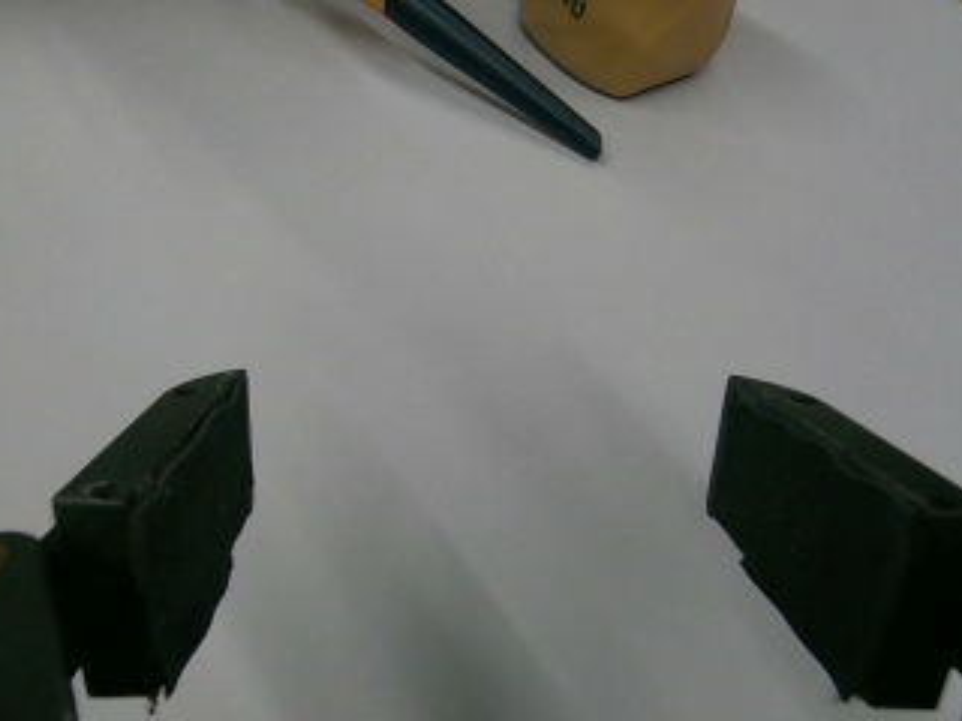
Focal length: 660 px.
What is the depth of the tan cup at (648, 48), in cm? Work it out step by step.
True size ≈ 6.6 cm
Endpoints: (542, 48), (716, 48)
Size in pixels = 716 − 542 = 174 px
Depth = focal length × true size / size in pixels = 660 × 6.6 / 174 = 25.0 cm
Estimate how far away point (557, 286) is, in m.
0.200
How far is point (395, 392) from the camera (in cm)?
17.8
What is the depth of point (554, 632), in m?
0.145
